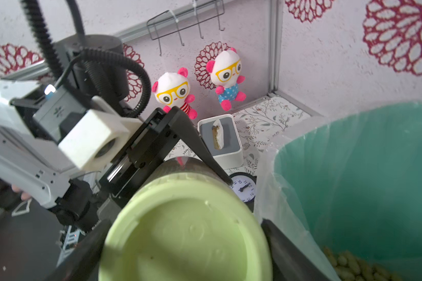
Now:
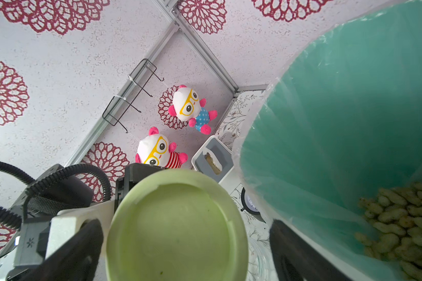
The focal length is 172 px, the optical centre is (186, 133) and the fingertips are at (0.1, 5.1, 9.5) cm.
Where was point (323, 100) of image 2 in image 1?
[372, 158]
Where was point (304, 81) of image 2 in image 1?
[374, 130]
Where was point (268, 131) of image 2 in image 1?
[310, 148]
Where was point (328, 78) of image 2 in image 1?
[394, 143]
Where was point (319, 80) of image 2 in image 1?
[386, 139]
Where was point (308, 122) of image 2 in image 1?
[345, 166]
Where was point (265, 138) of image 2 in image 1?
[304, 152]
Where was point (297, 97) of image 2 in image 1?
[355, 139]
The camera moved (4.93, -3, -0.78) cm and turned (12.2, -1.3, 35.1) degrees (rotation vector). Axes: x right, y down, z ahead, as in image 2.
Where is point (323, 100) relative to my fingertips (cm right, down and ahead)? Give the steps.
Match in image 1: (372, 158)
Lens distortion: small
Without the rotation = (372, 158) rotated by (-12.2, 1.3, -35.1) degrees = (368, 79)
Shift in x = 368 - 323 = 45 px
Pixels from centre = 368 - 186 = 182 px
Depth = (focal length · move right - pixels from centre · move ahead) / shift = (172 · 4.93 - 182 · (-0.78)) / 45 = (847.96 - (-141.96)) / 45 = 989.92 / 45 = 22.0 cm
Right of the camera ≈ 17.5 cm
Down from the camera ≈ -3.9 cm
From the fingertips = (right, down, depth) - fingertips = (17.5, -3.9, 22.0) - (0.1, 5.1, 9.5) = (17.4, -9.0, 12.5) cm
Between the fingers? no
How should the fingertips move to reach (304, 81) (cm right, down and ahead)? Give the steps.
Match in image 1: (374, 130)
Lens distortion: small
Without the rotation = (374, 130) rotated by (-12.2, 1.3, -35.1) degrees = (348, 58)
Shift in x = 348 - 304 = 44 px
Pixels from centre = 348 - 186 = 162 px
Depth = (focal length · move right - pixels from centre · move ahead) / shift = (172 · 4.93 - 162 · (-0.78)) / 44 = (847.96 - (-126.36)) / 44 = 974.32 / 44 = 22.1 cm
Right of the camera ≈ 15.2 cm
Down from the camera ≈ -6.2 cm
From the fingertips = (right, down, depth) - fingertips = (15.2, -6.2, 22.1) - (0.1, 5.1, 9.5) = (15.1, -11.3, 12.6) cm
Between the fingers? no
